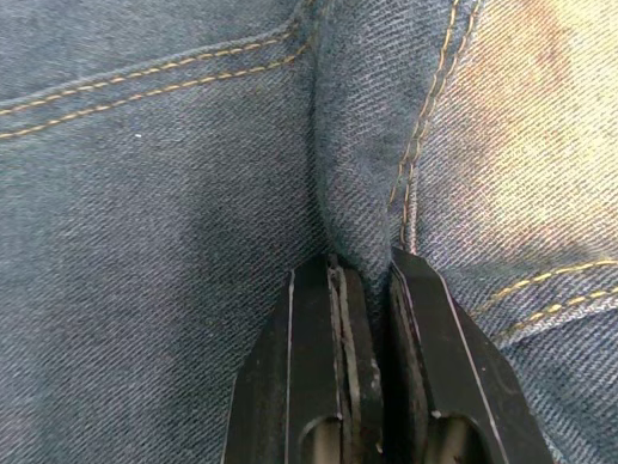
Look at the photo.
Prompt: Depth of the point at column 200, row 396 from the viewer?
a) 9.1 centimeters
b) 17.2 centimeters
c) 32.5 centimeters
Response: a) 9.1 centimeters

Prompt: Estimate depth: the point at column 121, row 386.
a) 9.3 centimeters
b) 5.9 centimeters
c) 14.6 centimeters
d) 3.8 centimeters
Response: a) 9.3 centimeters

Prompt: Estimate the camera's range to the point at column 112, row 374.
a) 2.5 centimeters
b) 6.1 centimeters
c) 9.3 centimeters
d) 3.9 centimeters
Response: c) 9.3 centimeters

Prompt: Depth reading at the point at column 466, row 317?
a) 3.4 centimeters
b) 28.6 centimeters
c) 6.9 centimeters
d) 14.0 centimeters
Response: c) 6.9 centimeters

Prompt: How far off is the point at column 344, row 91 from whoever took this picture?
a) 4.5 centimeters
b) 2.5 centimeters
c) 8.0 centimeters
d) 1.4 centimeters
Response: c) 8.0 centimeters

